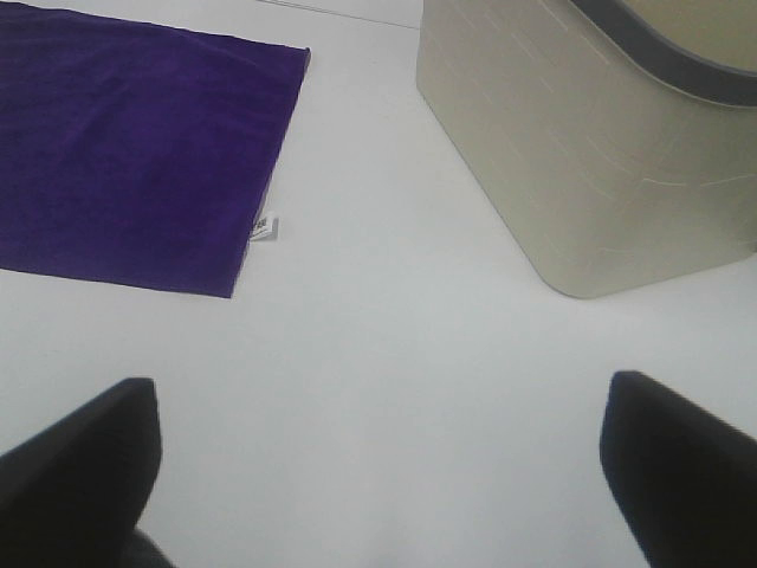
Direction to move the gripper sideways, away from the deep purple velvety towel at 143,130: right.
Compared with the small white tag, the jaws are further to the right in the image.
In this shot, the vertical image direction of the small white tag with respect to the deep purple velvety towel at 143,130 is down.
